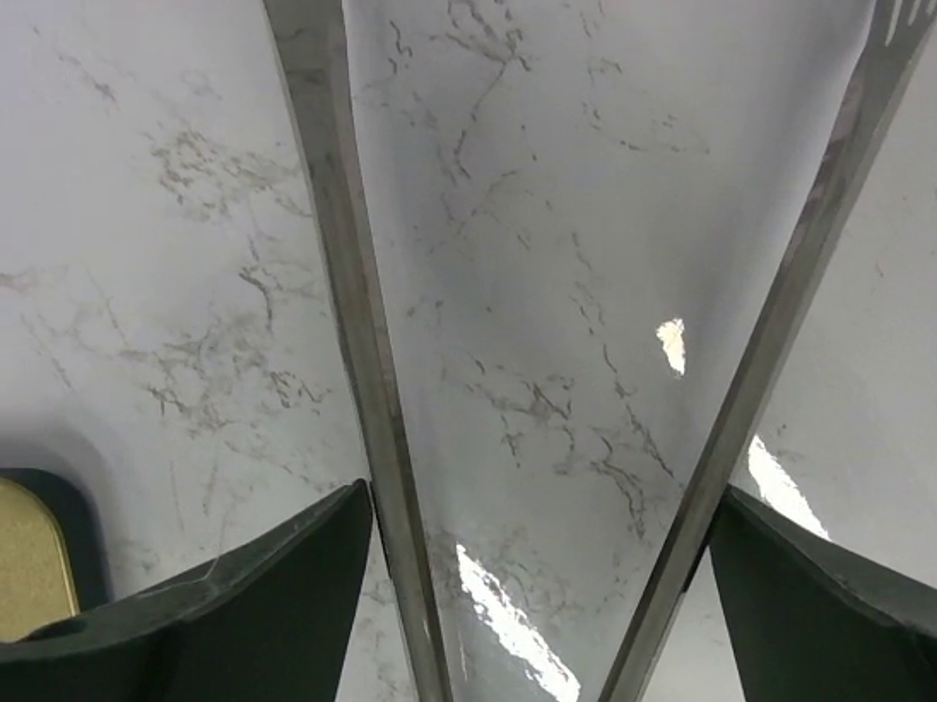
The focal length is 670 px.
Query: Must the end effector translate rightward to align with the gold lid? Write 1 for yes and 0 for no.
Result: 0
